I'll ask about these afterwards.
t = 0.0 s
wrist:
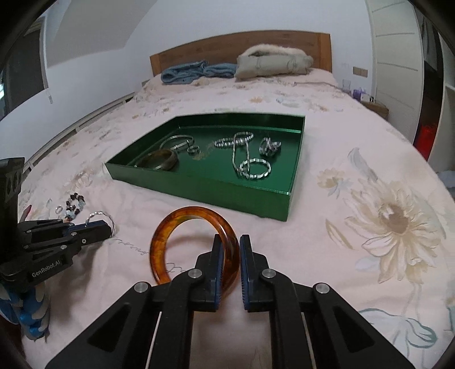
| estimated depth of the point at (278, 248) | 13.4 centimeters |
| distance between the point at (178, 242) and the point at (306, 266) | 11.1 centimeters |
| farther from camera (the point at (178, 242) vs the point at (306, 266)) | The point at (178, 242) |
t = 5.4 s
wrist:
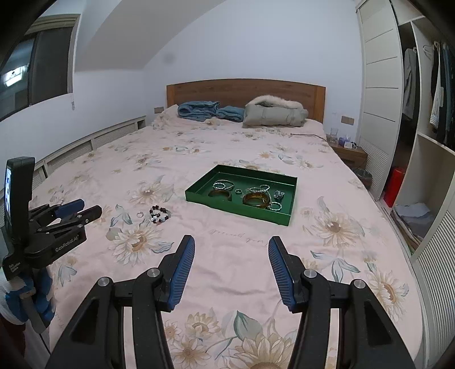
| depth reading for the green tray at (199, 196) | 47.9 centimeters |
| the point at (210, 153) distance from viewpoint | 85.1 centimeters |
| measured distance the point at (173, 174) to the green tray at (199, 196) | 23.7 centimeters |
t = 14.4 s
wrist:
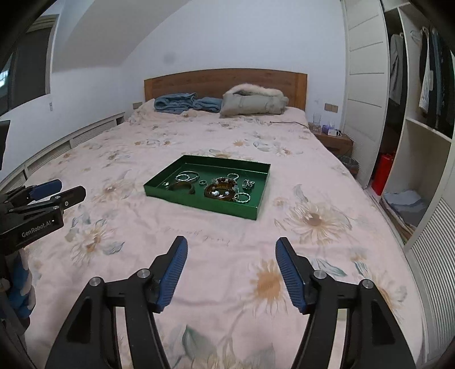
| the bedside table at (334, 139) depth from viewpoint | 137.5 centimeters |
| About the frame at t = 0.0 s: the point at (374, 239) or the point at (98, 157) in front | The point at (374, 239) |
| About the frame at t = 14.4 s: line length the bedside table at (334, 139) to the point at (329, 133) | 8.3 centimeters |
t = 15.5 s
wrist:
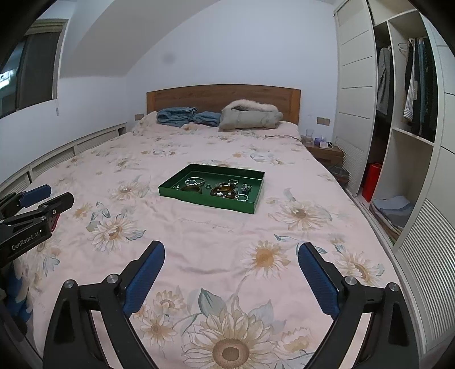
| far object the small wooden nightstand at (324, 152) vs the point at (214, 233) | The small wooden nightstand at (324, 152) |
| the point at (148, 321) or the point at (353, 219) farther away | The point at (353, 219) |
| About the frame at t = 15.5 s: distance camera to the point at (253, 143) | 114.6 centimeters |
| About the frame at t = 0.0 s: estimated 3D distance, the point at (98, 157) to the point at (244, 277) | 47.1 centimeters |
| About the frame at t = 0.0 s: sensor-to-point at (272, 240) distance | 14.1 centimeters |
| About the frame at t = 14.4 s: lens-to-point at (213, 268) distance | 26.3 centimeters |
